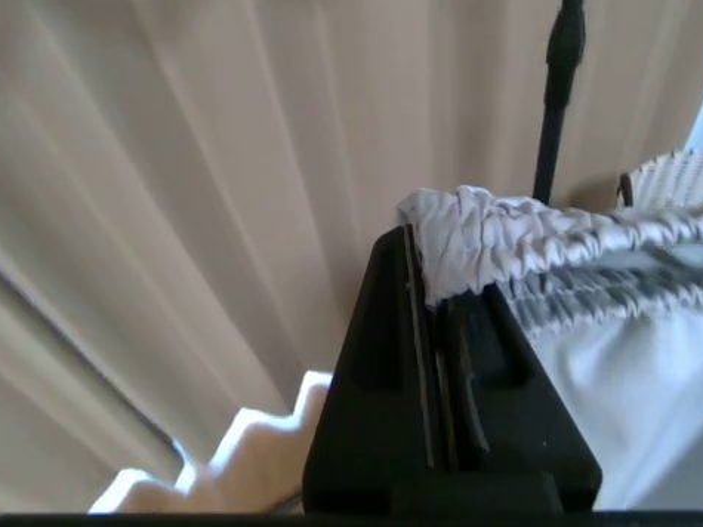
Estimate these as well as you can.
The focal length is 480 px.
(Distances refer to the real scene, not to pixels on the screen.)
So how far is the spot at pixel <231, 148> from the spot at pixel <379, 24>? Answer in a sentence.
The distance from the spot at pixel <231, 148> to the spot at pixel <379, 24> is 26.6 cm.

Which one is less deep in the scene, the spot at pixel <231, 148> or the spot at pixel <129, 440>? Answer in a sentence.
Between the spot at pixel <231, 148> and the spot at pixel <129, 440>, the one closer to the camera is the spot at pixel <231, 148>.

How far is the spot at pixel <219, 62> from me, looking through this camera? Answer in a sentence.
In camera coordinates, the spot at pixel <219, 62> has a depth of 60.3 cm.

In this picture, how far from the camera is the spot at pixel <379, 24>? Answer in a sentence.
From the lens, the spot at pixel <379, 24> is about 65.3 cm away.

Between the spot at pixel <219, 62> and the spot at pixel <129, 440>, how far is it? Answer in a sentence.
Taking depth into account, the spot at pixel <129, 440> and the spot at pixel <219, 62> are 69.4 cm apart.

